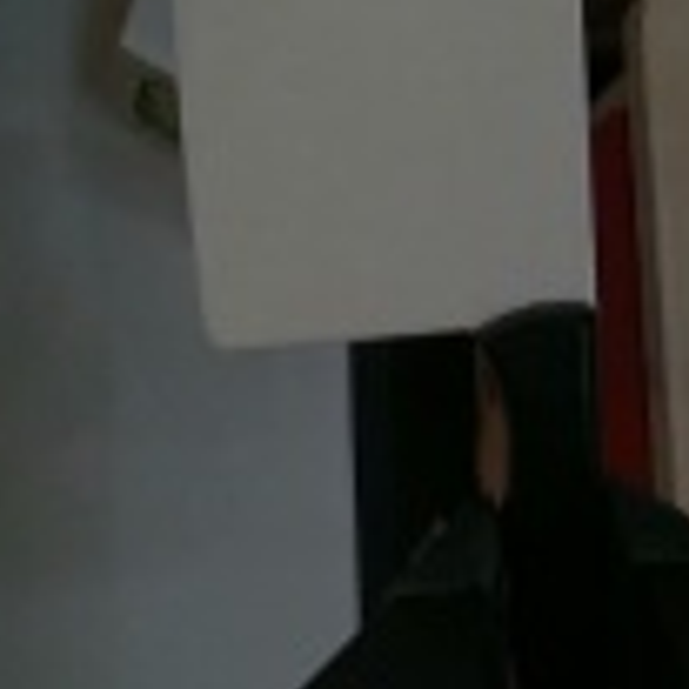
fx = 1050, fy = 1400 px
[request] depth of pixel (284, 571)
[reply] 0.30 m
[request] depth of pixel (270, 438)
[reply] 0.30 m
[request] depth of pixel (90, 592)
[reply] 0.28 m
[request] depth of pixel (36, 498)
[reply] 0.28 m
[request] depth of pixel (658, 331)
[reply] 0.26 m
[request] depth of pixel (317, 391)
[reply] 0.31 m
